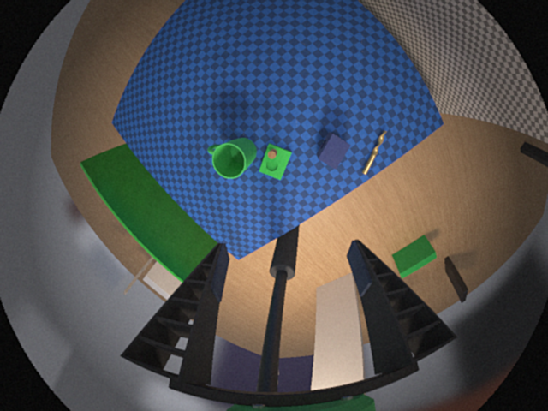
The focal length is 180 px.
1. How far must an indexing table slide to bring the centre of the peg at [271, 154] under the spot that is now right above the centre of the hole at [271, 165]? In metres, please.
0.032
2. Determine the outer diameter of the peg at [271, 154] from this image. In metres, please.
0.018
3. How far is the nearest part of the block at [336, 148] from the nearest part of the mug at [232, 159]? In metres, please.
0.139
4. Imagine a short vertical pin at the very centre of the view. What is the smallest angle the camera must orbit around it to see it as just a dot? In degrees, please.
31
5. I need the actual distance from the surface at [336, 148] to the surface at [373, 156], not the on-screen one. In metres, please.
0.107
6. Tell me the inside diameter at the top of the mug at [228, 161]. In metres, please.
0.068
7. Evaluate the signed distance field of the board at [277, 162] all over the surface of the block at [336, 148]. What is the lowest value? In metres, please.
0.057
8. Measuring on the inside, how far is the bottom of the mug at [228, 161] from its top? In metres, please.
0.090
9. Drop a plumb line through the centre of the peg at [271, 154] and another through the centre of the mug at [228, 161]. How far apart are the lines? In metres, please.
0.077
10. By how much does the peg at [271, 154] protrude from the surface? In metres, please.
0.025
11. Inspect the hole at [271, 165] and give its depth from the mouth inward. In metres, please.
0.007
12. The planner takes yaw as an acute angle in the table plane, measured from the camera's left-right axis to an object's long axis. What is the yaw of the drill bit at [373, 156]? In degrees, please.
71
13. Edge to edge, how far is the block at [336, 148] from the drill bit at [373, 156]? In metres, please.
0.068
